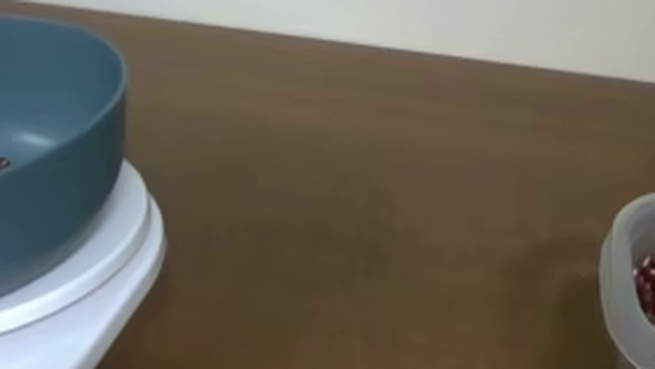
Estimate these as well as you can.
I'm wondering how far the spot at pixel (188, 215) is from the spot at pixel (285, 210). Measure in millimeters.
51 mm
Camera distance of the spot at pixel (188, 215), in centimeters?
43.5 cm
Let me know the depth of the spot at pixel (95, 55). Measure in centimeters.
38.3 cm
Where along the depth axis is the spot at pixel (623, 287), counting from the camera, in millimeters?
265 mm
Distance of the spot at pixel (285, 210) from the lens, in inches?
17.2 in
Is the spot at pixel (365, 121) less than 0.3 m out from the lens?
No
